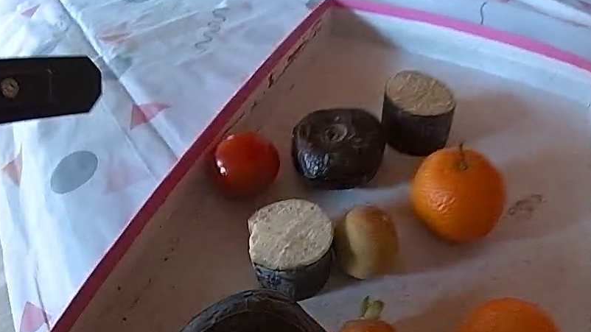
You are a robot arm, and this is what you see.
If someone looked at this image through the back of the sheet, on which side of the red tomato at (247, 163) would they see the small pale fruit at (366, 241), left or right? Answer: Left
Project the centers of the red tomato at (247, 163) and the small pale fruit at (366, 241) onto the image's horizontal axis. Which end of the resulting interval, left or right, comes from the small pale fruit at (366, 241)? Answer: Right
